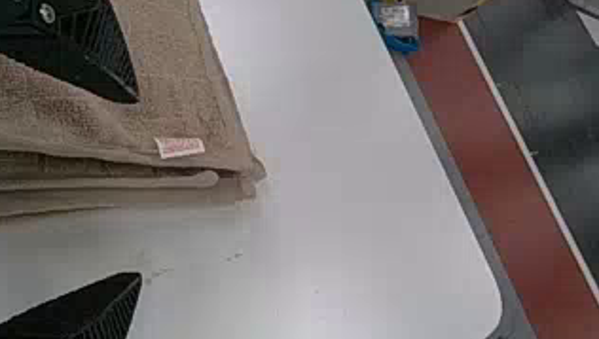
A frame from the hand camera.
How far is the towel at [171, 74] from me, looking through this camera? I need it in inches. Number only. 11
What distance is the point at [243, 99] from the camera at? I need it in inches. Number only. 12
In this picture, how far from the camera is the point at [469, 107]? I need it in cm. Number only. 250
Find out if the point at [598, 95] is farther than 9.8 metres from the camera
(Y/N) N
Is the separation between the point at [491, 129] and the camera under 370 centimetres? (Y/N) Y
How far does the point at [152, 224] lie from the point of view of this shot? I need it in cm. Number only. 24
